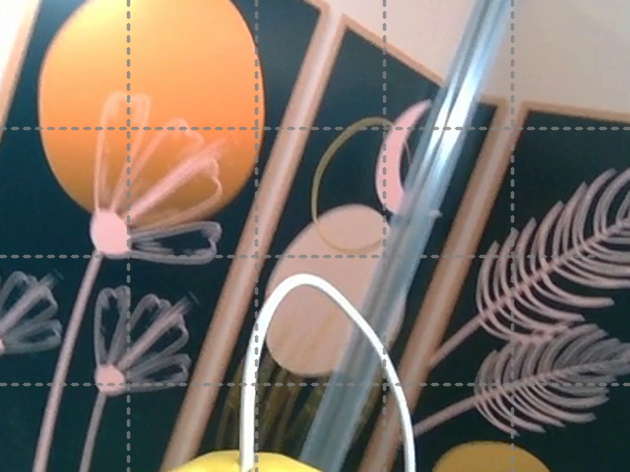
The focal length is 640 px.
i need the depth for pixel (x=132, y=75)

around 610 millimetres

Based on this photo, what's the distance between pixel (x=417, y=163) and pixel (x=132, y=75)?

around 459 millimetres

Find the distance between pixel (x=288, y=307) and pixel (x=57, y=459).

around 342 millimetres

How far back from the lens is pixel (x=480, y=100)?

around 920 millimetres

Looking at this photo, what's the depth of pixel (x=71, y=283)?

around 625 millimetres

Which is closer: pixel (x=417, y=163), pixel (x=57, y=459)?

pixel (x=57, y=459)

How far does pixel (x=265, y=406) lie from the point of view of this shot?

around 871 millimetres

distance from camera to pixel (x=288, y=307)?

around 845 millimetres

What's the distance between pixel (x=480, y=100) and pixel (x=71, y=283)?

around 607 millimetres

